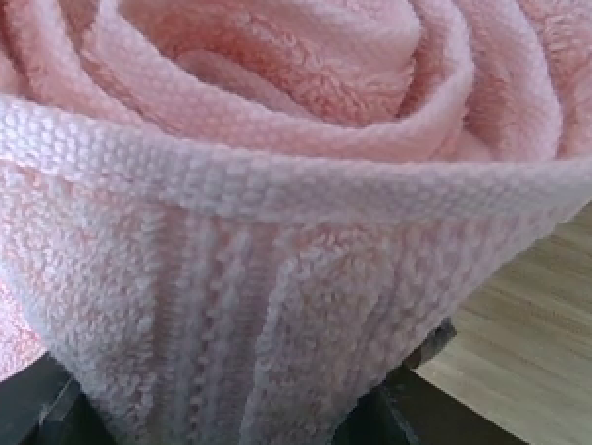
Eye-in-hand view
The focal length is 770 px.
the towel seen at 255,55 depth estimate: 9.1 centimeters
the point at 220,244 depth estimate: 7.4 centimeters
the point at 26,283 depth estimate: 8.4 centimeters
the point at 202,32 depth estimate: 8.8 centimeters
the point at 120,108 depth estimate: 7.8 centimeters
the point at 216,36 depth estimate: 8.9 centimeters
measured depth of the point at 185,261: 7.6 centimeters
